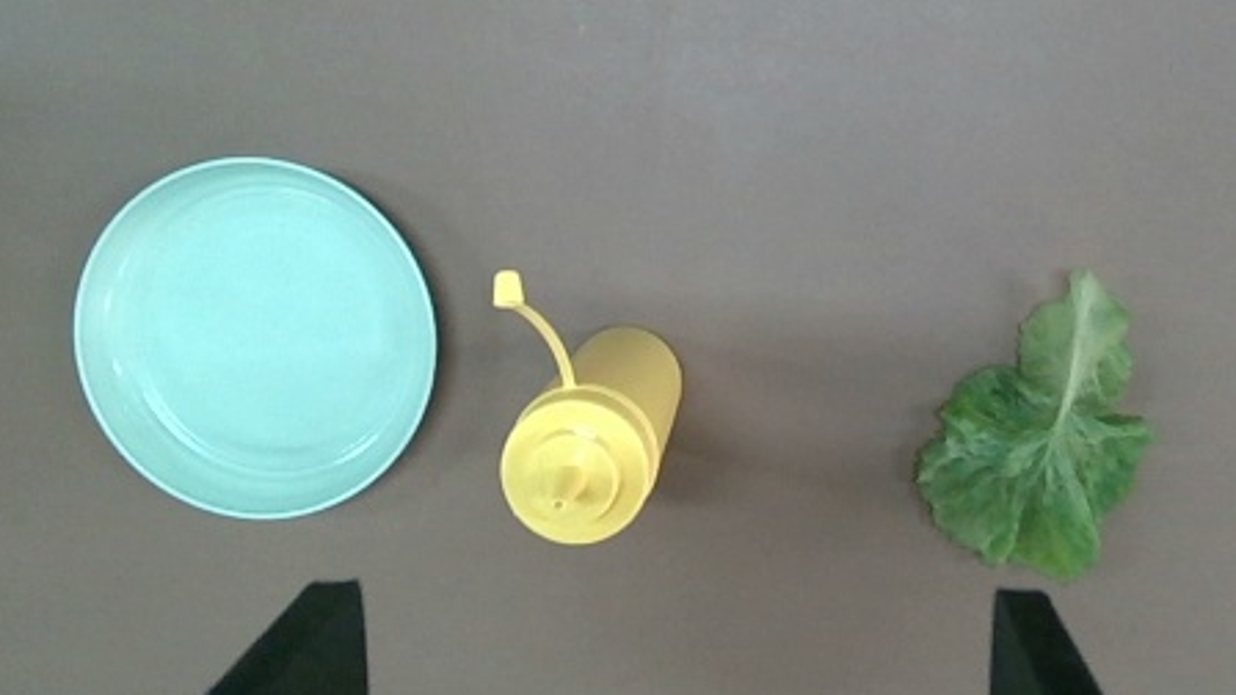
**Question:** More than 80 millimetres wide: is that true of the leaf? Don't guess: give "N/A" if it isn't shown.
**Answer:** Yes

